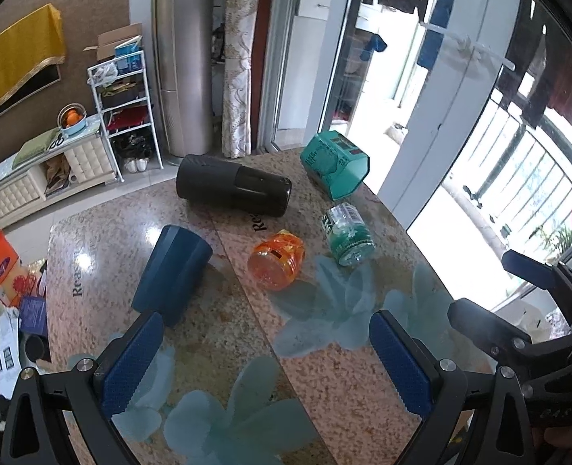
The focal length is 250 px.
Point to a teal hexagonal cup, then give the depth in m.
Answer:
(333,165), 0.400 m

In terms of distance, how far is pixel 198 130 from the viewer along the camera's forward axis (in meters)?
1.470

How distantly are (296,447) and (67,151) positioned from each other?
174.8 centimetres

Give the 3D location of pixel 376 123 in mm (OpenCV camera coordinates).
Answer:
(881, -1053, 2115)

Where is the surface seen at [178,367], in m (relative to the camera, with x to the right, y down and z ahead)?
(-0.131, 0.166, 0.251)

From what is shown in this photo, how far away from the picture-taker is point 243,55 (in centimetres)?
111.0

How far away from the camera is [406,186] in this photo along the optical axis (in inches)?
29.61

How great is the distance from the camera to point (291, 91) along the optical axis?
4.936 ft

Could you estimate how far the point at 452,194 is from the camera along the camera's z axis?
1.909m

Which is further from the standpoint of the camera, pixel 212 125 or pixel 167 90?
pixel 212 125

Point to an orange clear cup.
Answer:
[275, 259]

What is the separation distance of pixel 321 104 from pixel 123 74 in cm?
108.2

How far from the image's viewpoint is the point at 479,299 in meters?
1.297

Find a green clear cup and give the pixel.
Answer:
[348, 239]

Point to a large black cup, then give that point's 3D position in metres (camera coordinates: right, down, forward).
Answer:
(233,185), at (-0.077, -0.070, 0.356)

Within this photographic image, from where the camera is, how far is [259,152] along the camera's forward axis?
5.784 ft

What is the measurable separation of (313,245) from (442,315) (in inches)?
10.25

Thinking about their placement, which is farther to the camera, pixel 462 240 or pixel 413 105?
pixel 413 105

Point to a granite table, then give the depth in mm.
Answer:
(235, 336), 289 mm

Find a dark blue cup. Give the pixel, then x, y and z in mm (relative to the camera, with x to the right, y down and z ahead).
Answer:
(172, 274), at (-131, 48, 264)

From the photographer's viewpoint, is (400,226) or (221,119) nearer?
(400,226)

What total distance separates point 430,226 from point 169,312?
1827mm

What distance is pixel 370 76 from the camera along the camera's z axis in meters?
1.511
